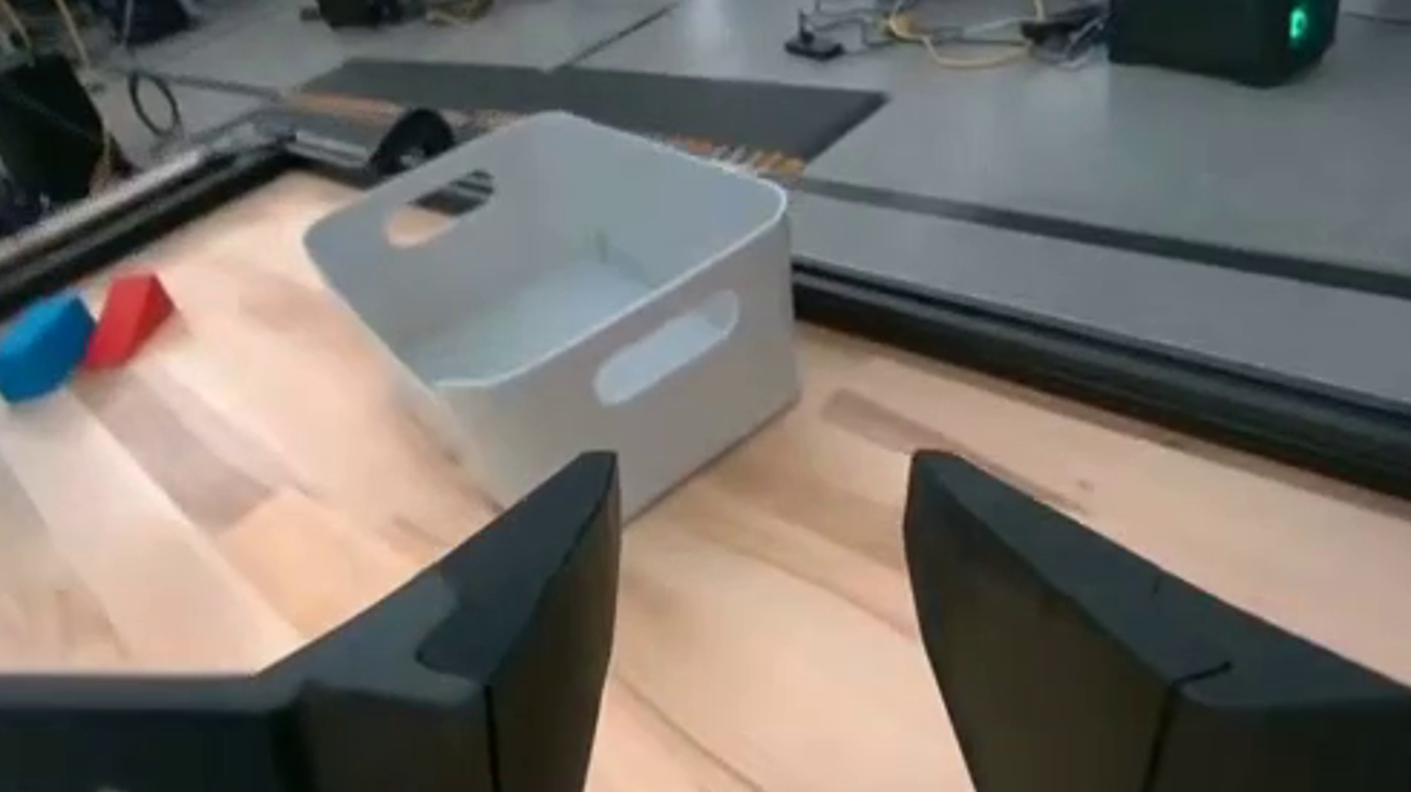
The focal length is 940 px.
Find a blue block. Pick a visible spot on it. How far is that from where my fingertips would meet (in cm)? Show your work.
Where the fingertips would meet: at (769, 494), depth ≈ 10.9 cm
Blue block: at (35, 355), depth ≈ 51.5 cm
Ahead = object depth - fingertip depth = 51.5 - 10.9 = 40.6 cm
Right of the fingertips ≈ -36.7 cm
Down from the fingertips ≈ -0.7 cm
Total distance = sqrt(ahead^2 + right^2 + down^2) = sqrt(40.6^2 + (-36.7)^2 + (-0.7)^2) = 54.7 cm
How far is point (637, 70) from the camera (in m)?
3.449
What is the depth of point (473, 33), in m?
4.432
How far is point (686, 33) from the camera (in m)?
3.665
